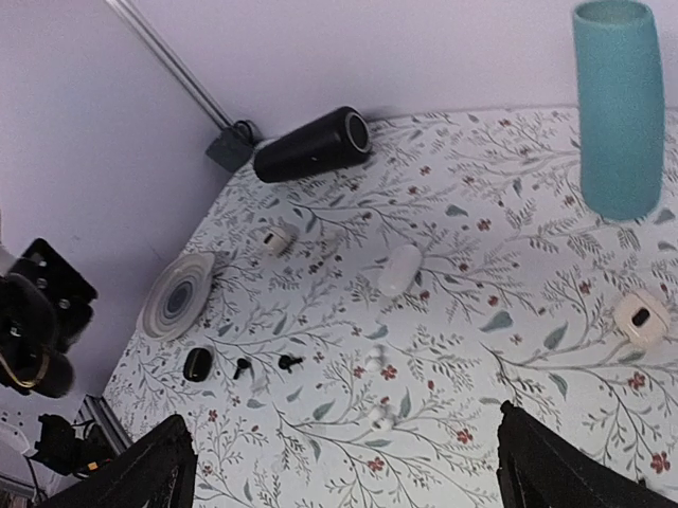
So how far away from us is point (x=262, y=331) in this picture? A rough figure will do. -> approx. 48 cm
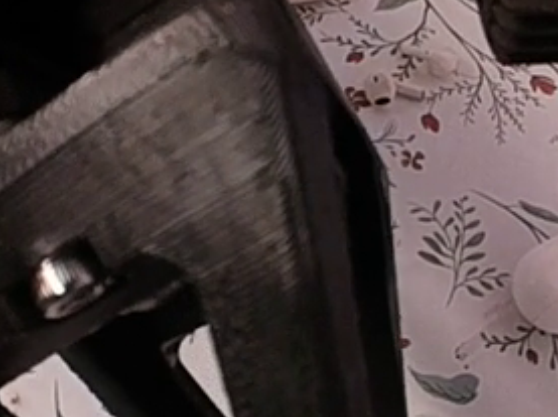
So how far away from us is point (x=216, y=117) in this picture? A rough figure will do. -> approx. 5 cm
